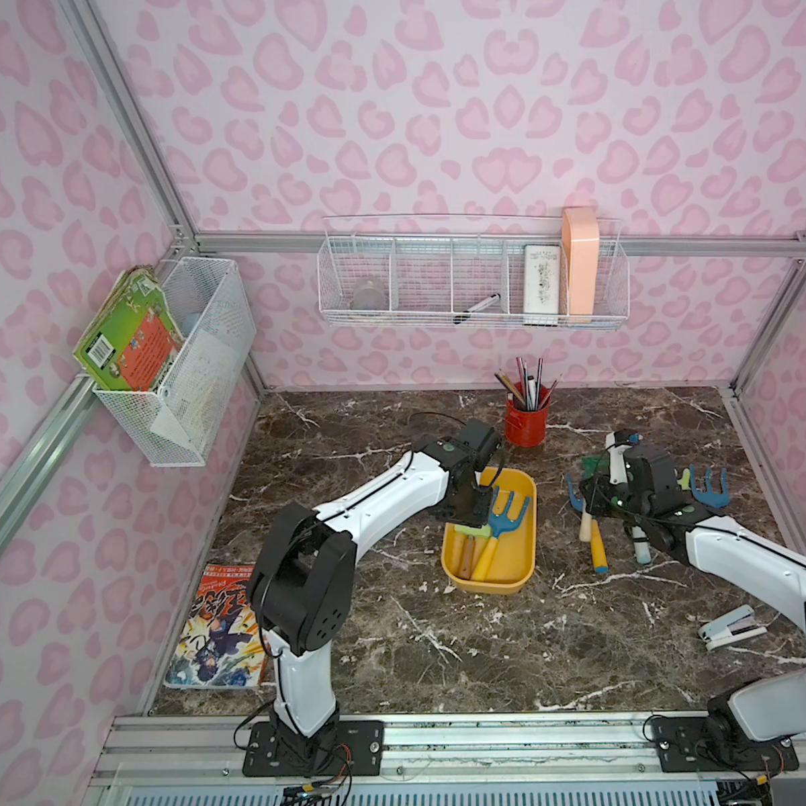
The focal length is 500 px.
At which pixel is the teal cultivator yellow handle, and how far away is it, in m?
(710, 496), 1.037 m
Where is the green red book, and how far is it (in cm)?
(131, 341), 73.4 cm
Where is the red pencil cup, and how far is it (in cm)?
(525, 418), 107.1 cm
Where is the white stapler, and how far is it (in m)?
(741, 624), 0.847 m
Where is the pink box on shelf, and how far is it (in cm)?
(579, 223), 83.6 cm
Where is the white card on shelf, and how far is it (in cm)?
(543, 264), 93.7 cm
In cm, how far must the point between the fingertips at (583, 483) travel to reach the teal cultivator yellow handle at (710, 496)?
31.7
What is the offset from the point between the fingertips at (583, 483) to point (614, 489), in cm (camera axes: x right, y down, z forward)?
2.6, -0.2, -11.1
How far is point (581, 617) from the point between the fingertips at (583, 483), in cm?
23.3
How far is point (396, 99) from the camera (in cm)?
80.5
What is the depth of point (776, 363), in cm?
113.6
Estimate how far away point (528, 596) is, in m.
0.90
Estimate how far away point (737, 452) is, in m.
1.11
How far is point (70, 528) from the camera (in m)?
0.72
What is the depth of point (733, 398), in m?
1.24
